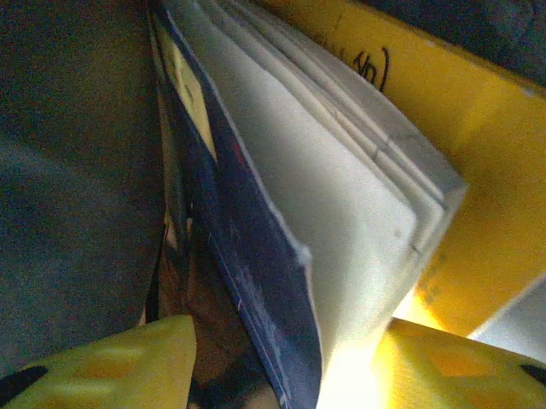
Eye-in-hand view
**Question:** Quick one: depth of the thick book at <324, 213>? A rough figure will do. Reply in plain English.
**Answer:** 81 mm or so.

**Question:** Compute the lateral displacement of the thick book at <324, 213> from the center of the fingertips. A rough figure will do. Reply in plain English.
**Answer:** Probably 11 mm right.

**Question:** To aim straight at the thick book at <324, 213>, how far up or down in the gripper's own frame should the gripper travel? A rough figure will do. Reply in plain English.
**Answer:** A correction of 35 mm up.

